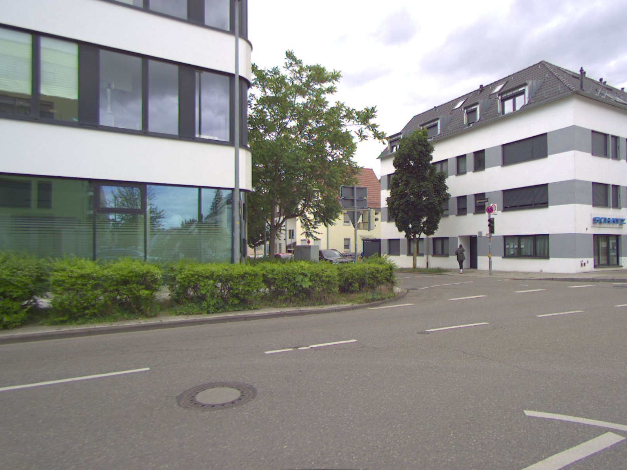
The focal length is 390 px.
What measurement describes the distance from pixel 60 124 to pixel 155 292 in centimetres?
533

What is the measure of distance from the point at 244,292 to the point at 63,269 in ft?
12.3

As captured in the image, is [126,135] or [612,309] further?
[126,135]

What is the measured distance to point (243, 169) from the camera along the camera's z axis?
13484 mm

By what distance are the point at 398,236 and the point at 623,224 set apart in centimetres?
1514

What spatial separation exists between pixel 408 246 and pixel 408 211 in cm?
608

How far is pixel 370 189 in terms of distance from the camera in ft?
158

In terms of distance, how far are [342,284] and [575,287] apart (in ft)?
25.9

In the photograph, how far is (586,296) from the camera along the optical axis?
1045cm

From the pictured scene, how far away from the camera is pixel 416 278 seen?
703 inches

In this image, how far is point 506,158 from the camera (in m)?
23.6

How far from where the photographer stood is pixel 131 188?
1195 cm

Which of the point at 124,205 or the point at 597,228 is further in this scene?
the point at 597,228

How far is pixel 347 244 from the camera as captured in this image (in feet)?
148

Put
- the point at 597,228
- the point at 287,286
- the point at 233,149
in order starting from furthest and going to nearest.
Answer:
the point at 597,228 > the point at 233,149 > the point at 287,286

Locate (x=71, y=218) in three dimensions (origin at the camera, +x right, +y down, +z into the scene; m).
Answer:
(-6.86, -0.44, 11.20)

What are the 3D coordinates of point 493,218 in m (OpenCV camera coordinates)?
(11.49, -1.02, 24.25)

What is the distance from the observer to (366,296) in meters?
11.2

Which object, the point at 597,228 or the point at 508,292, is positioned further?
the point at 597,228

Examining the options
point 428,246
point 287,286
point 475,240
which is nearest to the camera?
point 287,286

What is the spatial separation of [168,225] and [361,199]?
337 inches

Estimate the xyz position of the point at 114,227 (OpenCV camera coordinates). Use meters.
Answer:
(-5.90, -0.20, 11.68)

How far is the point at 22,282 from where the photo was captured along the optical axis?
24.9 feet
